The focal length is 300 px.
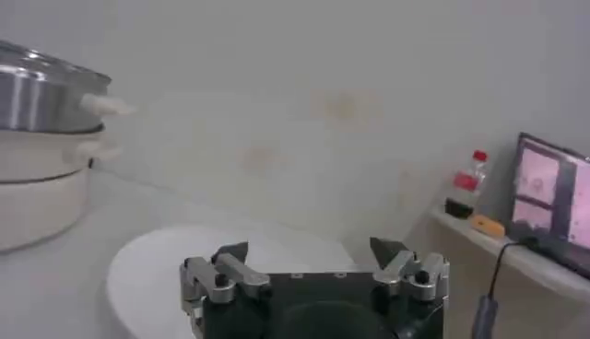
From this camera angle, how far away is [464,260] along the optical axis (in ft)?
2.551

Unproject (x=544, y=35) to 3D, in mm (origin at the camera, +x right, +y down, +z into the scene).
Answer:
(587, -329, 706)

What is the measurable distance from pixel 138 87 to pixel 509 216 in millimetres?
902

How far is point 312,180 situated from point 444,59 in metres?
0.418

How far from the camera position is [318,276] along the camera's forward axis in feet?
0.443

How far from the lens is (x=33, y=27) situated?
63.2cm

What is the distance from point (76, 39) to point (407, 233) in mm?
895

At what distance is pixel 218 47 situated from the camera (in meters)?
0.649

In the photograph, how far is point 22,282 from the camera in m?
0.314

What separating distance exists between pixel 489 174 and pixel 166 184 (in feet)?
2.645

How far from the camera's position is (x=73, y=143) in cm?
36.2

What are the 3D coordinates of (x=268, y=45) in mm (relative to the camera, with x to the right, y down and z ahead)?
(-62, -280, 656)

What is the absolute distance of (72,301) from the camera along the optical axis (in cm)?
31.1

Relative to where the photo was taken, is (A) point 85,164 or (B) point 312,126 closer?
(A) point 85,164

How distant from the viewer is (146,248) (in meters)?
0.406

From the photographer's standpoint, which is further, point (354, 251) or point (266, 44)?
point (354, 251)

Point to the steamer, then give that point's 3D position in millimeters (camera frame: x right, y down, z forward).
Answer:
(41, 147), at (-285, -29, 331)

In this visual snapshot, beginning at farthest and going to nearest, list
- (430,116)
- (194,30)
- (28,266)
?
(430,116), (194,30), (28,266)
